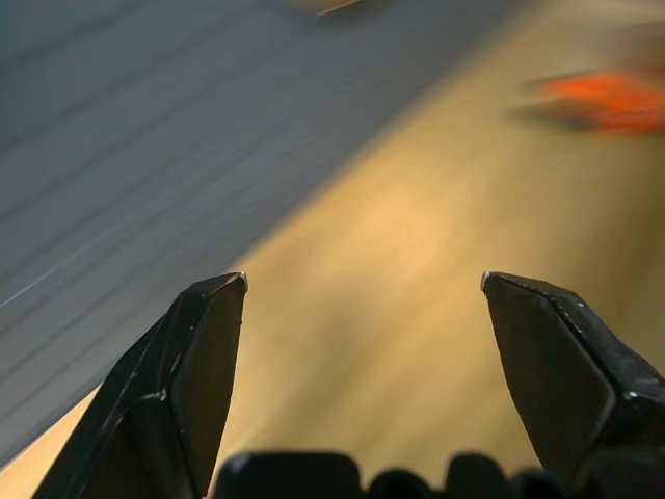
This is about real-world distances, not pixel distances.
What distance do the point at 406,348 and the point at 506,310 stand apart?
156 mm

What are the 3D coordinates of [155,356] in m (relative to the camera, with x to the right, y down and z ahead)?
(-0.029, 0.017, 0.066)

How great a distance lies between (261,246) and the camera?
11.62 inches

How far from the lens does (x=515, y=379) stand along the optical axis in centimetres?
8.8

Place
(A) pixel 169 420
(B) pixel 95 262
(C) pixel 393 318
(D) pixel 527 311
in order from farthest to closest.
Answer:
1. (C) pixel 393 318
2. (B) pixel 95 262
3. (D) pixel 527 311
4. (A) pixel 169 420

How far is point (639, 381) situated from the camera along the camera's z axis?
6.1 cm

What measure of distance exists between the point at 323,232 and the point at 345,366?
101mm

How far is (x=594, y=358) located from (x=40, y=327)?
0.770 feet

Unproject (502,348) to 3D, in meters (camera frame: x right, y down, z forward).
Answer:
(0.040, 0.023, 0.096)

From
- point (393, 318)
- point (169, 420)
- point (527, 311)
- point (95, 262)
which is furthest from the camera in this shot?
point (393, 318)

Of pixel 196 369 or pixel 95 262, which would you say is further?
pixel 95 262

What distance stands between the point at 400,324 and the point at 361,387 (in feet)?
0.150

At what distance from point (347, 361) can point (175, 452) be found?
0.186 m

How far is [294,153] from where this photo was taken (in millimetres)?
285

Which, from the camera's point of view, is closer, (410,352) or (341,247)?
(410,352)

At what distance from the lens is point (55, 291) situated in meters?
0.203

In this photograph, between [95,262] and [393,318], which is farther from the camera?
[393,318]

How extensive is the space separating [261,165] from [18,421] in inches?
7.87

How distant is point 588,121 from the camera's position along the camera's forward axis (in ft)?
1.148

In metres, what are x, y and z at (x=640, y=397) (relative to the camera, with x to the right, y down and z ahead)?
(0.045, 0.021, 0.059)

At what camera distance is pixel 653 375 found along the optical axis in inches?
2.42

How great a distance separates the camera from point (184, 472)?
0.216ft

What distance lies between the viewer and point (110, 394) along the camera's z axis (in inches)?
2.41
